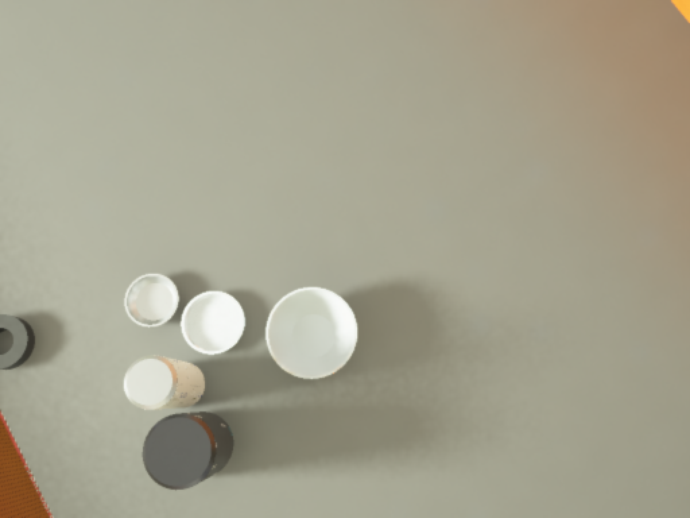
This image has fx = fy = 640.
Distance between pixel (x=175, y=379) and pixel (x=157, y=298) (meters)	0.174 m
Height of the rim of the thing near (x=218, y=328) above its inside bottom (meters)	0.010 m
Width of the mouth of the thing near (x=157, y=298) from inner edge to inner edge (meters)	0.060 m
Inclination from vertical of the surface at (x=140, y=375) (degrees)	90°
